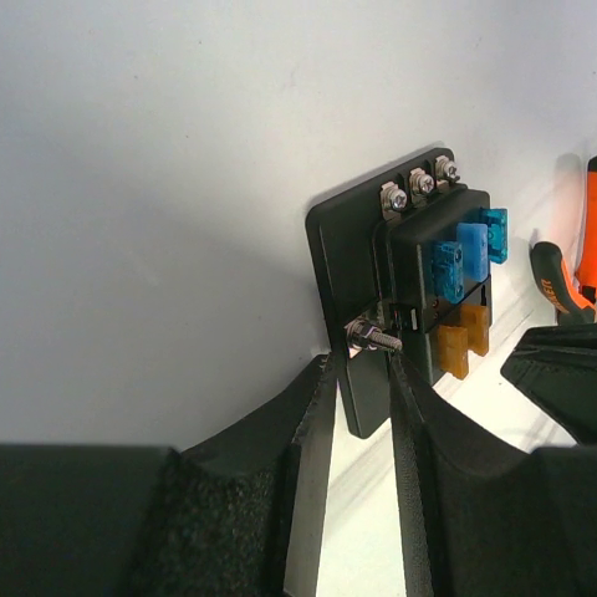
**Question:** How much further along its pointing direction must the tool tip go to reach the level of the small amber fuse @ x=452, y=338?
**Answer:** 9 millimeters forward.

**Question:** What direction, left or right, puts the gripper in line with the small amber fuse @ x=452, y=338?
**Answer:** Right, no doubt.

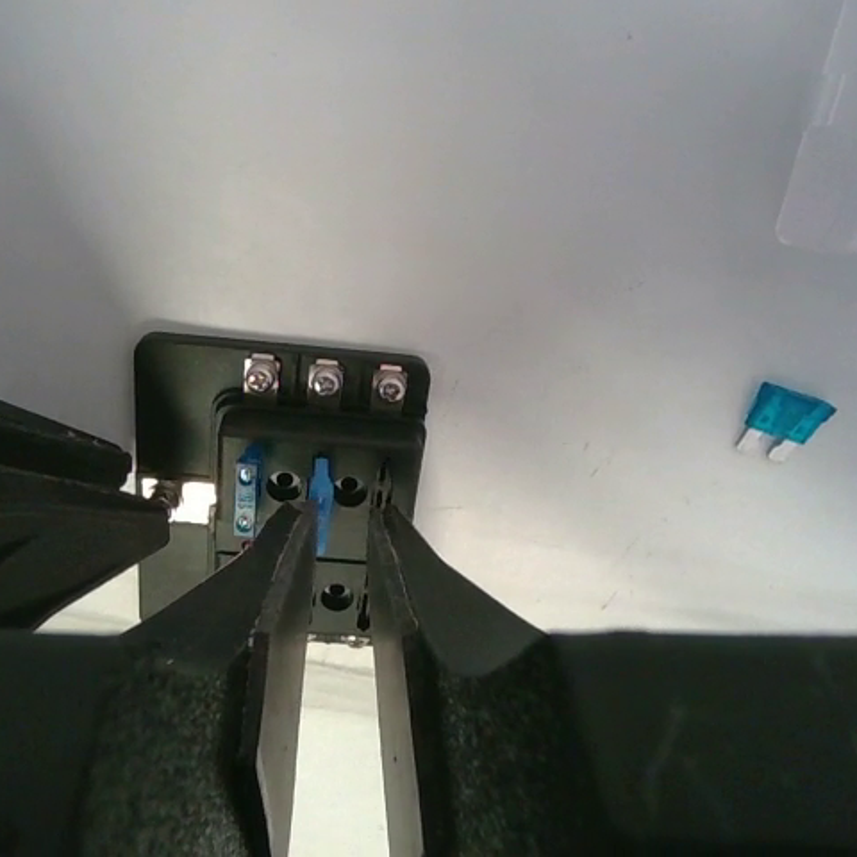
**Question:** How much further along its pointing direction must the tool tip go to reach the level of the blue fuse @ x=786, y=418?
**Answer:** 35 millimeters forward.

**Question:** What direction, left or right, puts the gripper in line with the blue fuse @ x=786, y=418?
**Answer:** Right, no doubt.

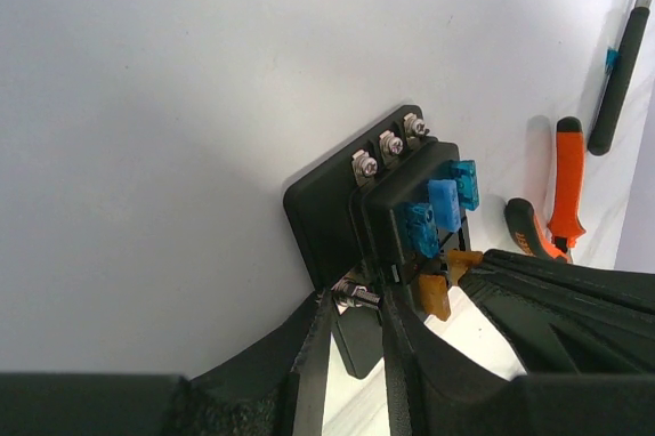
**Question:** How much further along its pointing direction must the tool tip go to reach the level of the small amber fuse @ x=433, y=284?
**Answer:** 6 millimeters forward.

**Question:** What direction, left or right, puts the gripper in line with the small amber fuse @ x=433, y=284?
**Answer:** Right, no doubt.

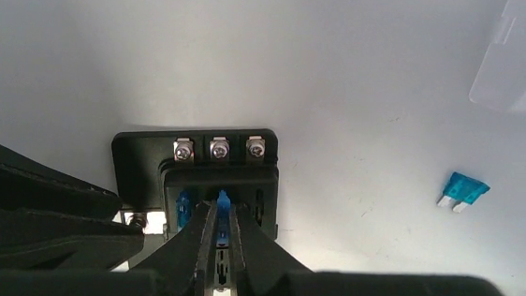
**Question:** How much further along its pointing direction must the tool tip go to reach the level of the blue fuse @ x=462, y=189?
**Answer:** 22 millimeters forward.

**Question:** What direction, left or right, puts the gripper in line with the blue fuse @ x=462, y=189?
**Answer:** Right, no doubt.

